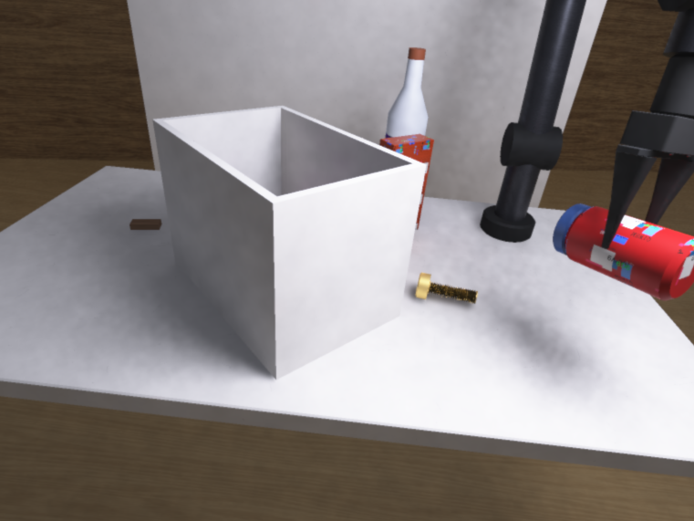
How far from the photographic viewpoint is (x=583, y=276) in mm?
735

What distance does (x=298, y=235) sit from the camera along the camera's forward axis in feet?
1.368

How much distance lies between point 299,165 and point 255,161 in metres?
0.071

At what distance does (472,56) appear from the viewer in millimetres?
1032

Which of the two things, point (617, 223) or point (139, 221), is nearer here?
point (617, 223)

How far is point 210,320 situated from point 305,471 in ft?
3.224

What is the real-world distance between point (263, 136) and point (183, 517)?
111.3cm

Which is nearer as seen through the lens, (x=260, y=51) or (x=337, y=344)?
(x=337, y=344)

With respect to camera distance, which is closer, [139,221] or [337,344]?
[337,344]

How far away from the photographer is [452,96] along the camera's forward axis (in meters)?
1.083

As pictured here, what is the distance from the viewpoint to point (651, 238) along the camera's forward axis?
404 mm

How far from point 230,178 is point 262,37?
0.766 metres

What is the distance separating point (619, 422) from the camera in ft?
1.585

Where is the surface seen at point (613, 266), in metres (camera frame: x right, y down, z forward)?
(0.260, 0.006, 0.428)

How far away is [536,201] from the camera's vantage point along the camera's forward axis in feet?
3.969

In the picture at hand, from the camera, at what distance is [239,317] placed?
20.90 inches

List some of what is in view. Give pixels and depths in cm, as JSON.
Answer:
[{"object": "block", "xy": [145, 224], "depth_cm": 75.7}, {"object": "bolt", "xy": [442, 290], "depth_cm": 63.2}, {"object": "jar", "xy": [631, 251], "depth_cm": 41.1}]

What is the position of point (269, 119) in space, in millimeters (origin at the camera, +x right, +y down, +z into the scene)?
(-119, -217, 667)
